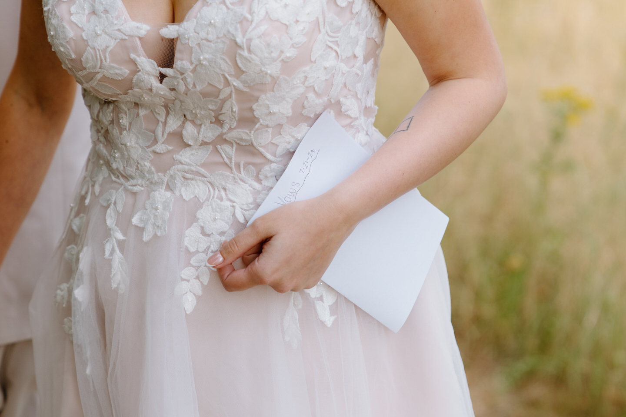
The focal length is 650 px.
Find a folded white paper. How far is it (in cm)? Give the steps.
Location: (375, 239)
Opposite edges: (304, 137), (413, 304)
Apparent size = sqrt((413 - 304)**2 + (304 - 137)**2) = 199 px
Real size ~ 21.0 cm
Depth = focal length * real size / apparent size = 650 * 21.0 / 199 = 68.6 cm
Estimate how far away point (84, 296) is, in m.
0.71
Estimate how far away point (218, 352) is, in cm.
65.3
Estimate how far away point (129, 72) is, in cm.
62.6
